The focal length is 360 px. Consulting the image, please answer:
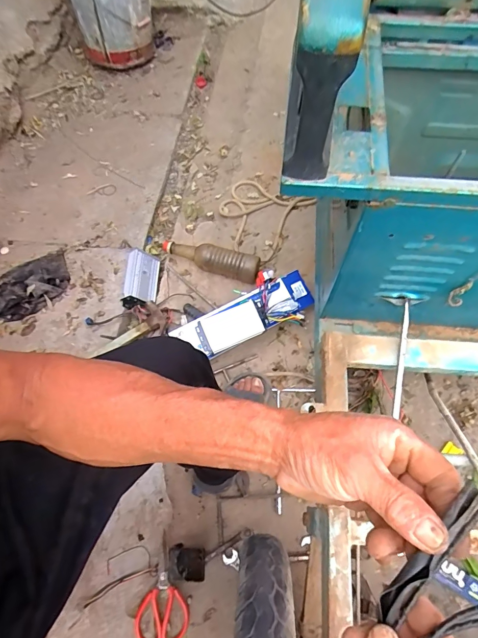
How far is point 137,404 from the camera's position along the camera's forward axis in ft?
0.99

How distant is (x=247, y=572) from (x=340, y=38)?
0.59m

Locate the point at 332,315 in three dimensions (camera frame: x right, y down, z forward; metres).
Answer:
(0.180, -0.004, 0.689)

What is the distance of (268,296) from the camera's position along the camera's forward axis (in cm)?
94.5

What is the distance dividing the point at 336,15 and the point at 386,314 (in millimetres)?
485

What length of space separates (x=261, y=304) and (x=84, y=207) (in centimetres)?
71.2

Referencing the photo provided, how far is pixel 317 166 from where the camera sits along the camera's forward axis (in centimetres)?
38.7

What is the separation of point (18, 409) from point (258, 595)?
14.48 inches

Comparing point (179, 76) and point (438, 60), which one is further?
point (179, 76)

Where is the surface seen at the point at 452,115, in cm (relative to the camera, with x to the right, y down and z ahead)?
(36.3, -34.3, 62.3)

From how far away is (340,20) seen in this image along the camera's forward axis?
280mm

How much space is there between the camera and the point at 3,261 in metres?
1.13

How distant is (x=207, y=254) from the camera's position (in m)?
1.04

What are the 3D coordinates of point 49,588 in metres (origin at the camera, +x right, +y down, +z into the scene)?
(-0.190, 0.272, 0.352)

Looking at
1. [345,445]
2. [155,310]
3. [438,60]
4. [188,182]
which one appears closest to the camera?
[345,445]

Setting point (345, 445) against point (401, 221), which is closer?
point (345, 445)

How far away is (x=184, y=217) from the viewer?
3.928ft

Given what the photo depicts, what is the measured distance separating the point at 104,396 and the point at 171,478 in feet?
1.98

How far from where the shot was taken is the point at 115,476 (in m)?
0.38

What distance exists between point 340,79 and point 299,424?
283 millimetres

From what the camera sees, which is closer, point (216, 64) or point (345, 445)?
point (345, 445)

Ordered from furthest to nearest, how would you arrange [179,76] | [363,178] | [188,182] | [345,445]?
[179,76], [188,182], [363,178], [345,445]

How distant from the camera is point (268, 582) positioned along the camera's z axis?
0.45 meters
